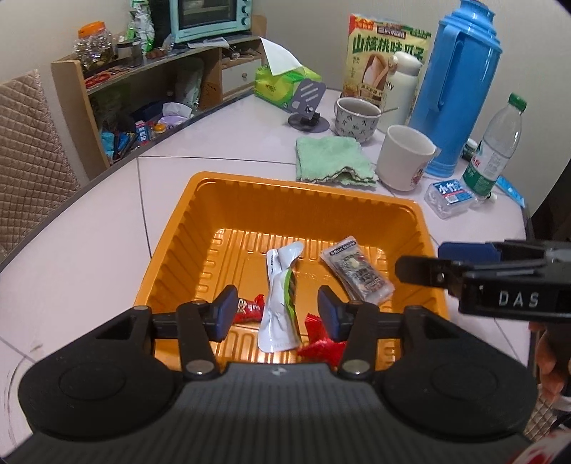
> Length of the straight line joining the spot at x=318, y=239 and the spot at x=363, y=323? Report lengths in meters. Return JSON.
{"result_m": 0.244}
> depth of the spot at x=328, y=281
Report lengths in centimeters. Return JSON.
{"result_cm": 29.2}
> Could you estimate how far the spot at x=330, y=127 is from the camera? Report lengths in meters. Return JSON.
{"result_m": 0.529}
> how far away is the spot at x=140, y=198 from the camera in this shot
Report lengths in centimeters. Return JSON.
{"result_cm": 35.8}
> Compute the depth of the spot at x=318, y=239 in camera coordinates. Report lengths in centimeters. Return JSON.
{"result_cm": 32.8}
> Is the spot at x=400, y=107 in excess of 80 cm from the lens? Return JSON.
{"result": false}
